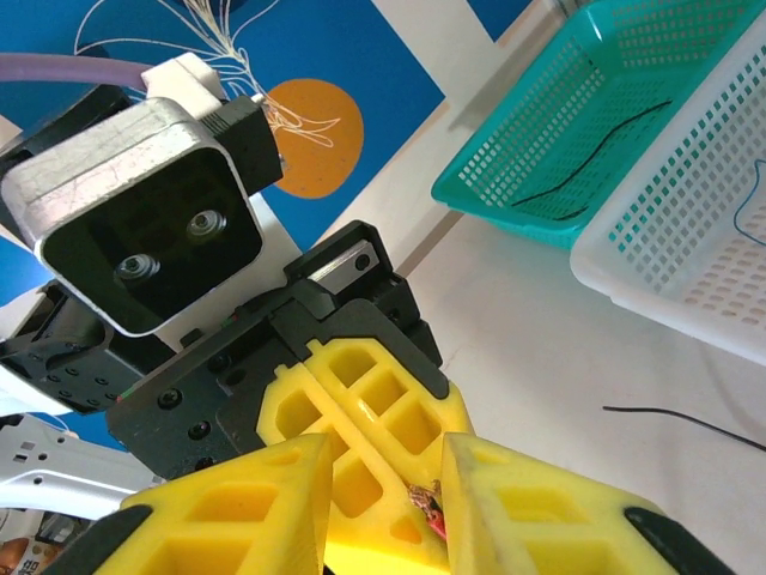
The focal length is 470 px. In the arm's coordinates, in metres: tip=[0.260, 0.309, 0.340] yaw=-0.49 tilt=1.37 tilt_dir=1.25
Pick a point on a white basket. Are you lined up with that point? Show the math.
White basket: at (663, 248)
Where the gripper would land if lowered straight down: (430, 482)
Gap right in the image ≈ 0.085 m
Gap up in the image ≈ 0.283 m
Image right, in the arm's axes = (cos(yaw), sin(yaw)) = (cos(-0.49), sin(-0.49)) = (0.882, -0.471)
Image up, in the arm's axes = (-sin(yaw), cos(yaw)) = (0.471, 0.882)
Move = gap right · image right + gap up · image up = 0.085 · (0.882, -0.471) + 0.283 · (0.471, 0.882) = (0.208, 0.210) m
Goal = tip + move = (0.260, 0.309) + (0.208, 0.210) = (0.468, 0.519) m
Distance to move = √(0.208² + 0.210²) = 0.296 m
Lined up (within 0.02 m)? 0.296 ≥ 0.02, so no
